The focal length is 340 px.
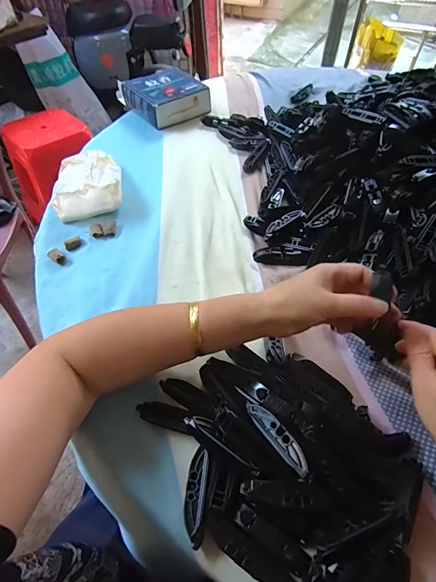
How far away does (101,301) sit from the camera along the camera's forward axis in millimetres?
441

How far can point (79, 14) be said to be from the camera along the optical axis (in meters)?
2.045

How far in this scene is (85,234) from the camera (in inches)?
20.51

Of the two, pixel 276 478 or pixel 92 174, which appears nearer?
pixel 276 478

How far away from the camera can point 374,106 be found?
0.621 metres

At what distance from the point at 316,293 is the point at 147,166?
46.2cm

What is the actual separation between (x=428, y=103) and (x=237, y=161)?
312 mm

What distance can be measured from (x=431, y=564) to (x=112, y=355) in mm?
319

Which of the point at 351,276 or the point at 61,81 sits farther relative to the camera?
the point at 61,81

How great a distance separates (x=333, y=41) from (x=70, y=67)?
1637 mm

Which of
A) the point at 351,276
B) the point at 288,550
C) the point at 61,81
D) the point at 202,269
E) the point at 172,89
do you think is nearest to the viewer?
the point at 288,550

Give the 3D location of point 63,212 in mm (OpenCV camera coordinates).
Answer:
(-241, -122, 531)

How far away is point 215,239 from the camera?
51.2 cm

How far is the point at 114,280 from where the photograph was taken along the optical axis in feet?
1.525

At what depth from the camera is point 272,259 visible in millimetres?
472

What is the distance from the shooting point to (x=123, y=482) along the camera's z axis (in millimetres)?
331

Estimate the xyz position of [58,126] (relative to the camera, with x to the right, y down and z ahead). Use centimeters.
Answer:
(-68.4, -70.5, 146.3)

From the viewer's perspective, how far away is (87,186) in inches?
20.70

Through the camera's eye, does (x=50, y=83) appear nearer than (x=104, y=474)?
No

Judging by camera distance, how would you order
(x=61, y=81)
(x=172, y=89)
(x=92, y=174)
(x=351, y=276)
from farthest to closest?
(x=61, y=81) → (x=172, y=89) → (x=92, y=174) → (x=351, y=276)

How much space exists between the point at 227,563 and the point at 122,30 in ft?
8.287

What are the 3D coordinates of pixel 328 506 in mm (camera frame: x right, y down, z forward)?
(88, 173, 273)

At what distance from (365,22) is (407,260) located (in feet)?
8.128
